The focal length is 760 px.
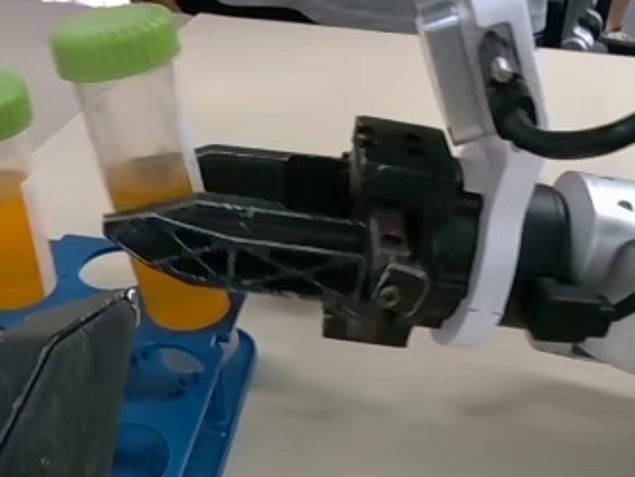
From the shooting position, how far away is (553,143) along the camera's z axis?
189 millimetres

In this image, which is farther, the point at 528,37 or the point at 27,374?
the point at 528,37

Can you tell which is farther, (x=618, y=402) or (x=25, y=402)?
(x=618, y=402)

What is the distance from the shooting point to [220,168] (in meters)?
0.258

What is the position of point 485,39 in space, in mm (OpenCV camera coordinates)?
(43, -51, 198)

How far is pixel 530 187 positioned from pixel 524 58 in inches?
1.41

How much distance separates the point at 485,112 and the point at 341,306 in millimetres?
71

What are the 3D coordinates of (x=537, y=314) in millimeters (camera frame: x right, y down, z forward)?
(68, 23, 232)

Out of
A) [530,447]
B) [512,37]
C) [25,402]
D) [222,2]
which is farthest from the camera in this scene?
[222,2]

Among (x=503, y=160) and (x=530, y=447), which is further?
(x=530, y=447)

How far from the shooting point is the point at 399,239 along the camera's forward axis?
219mm

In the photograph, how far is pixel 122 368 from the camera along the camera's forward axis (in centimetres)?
9.7

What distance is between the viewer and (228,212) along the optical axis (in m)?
0.218

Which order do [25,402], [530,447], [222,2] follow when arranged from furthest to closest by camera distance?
[222,2], [530,447], [25,402]

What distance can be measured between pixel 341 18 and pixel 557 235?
1.796 feet

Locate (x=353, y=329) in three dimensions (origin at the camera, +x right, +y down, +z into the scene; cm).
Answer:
(1.1, 2.9, 23.8)

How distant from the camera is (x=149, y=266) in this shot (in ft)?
0.751

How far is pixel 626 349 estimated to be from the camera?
0.793 ft

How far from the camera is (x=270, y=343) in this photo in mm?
318

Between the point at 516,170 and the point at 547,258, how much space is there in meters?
0.042

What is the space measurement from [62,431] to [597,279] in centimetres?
19.7

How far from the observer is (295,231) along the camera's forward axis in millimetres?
216
